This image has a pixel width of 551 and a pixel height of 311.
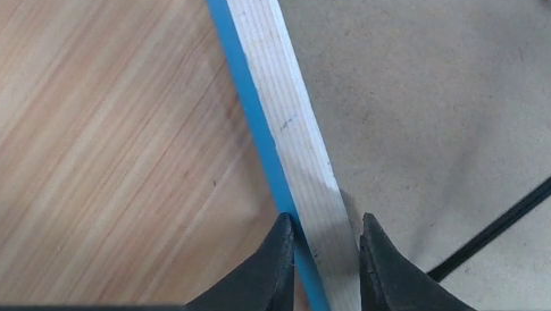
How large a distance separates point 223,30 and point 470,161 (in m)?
0.09

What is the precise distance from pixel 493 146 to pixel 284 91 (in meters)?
0.08

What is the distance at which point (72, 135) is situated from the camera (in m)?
0.14

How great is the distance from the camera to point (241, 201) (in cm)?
15.3

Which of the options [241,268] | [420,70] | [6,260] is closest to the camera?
[241,268]

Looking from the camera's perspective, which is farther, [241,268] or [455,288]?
[455,288]

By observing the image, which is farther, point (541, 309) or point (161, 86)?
point (541, 309)

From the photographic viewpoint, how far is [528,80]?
172 millimetres

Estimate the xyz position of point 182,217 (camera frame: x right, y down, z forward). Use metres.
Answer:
(-0.027, 0.018, 0.148)

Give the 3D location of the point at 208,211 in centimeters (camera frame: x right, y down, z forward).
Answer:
(-2.0, 1.7, 15.0)

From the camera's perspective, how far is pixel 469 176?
6.47 inches

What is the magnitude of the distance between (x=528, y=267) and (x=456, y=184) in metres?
0.05

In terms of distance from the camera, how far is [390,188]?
156 millimetres

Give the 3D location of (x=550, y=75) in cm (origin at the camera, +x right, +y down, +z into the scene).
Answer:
(10.4, -3.0, 17.5)

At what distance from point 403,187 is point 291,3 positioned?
0.222ft

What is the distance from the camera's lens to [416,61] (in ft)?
0.52

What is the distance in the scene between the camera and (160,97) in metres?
0.15

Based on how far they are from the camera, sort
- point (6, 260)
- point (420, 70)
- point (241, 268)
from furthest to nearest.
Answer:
point (420, 70), point (6, 260), point (241, 268)

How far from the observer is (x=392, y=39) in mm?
156

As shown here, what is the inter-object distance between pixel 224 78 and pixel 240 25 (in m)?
0.02

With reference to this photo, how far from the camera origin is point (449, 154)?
16.2cm

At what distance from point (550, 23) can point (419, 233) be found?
96 millimetres

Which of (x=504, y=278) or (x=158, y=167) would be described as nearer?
(x=158, y=167)
